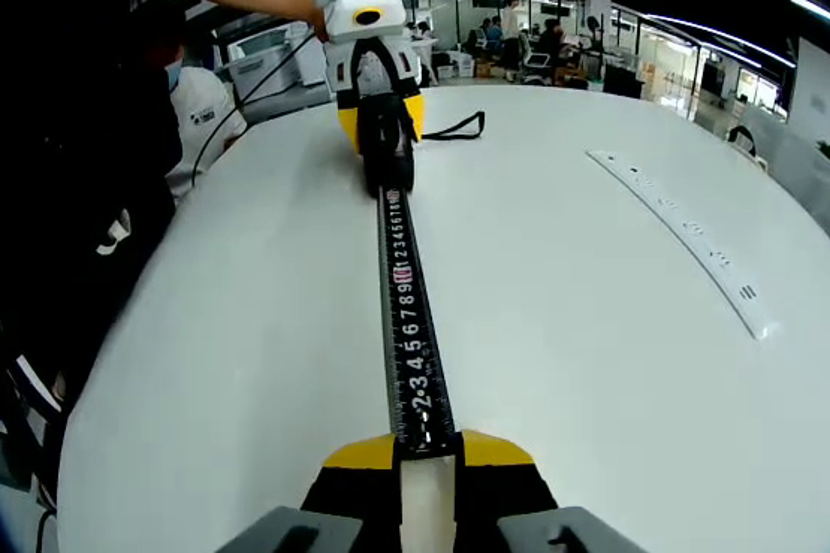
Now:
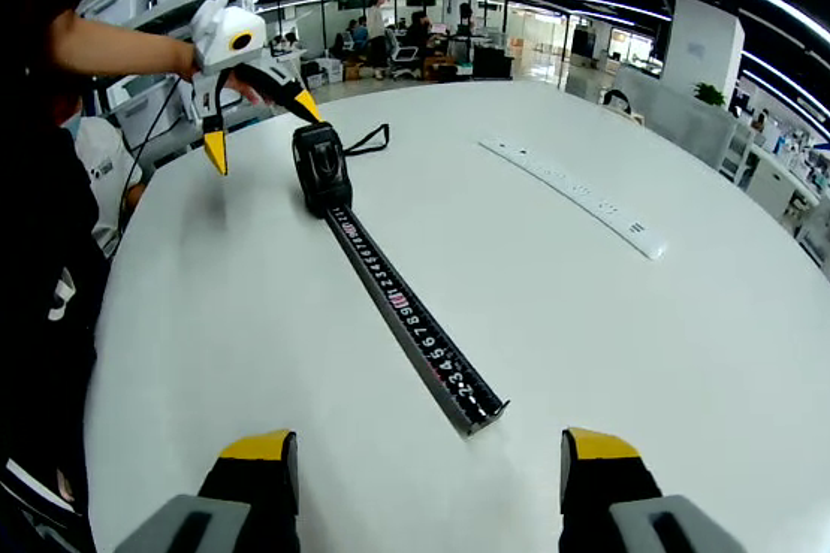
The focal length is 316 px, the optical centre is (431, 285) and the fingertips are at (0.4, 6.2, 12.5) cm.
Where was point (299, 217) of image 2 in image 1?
[356, 194]
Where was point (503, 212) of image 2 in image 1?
[591, 236]
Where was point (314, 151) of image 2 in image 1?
[374, 118]
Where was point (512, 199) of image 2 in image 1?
[607, 222]
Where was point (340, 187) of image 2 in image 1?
[399, 164]
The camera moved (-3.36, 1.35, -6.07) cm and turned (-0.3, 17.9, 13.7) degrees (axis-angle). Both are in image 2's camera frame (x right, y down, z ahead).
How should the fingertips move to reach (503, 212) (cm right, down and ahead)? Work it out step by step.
Match in image 1: (591, 236)
Lens distortion: too large to triangulate
Depth by eye ≈ 30.9 cm
Right of the camera ≈ 7.3 cm
Down from the camera ≈ -7.3 cm
Offset = (right, down, depth) - fingertips = (7.3, -7.3, 30.9) - (0.4, 6.2, 12.5) = (6.9, -13.5, 18.4) cm
Would closing now pinch that exact spot? no
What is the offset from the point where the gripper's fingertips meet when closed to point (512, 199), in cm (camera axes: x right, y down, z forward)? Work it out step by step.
Match in image 1: (607, 222)
Lens distortion: too large to triangulate
Depth by eye ≈ 32.7 cm
Right of the camera ≈ 8.7 cm
Down from the camera ≈ -9.3 cm
Offset = (right, down, depth) - fingertips = (8.7, -9.3, 32.7) - (0.4, 6.2, 12.5) = (8.3, -15.5, 20.2) cm
Would closing now pinch that exact spot? no
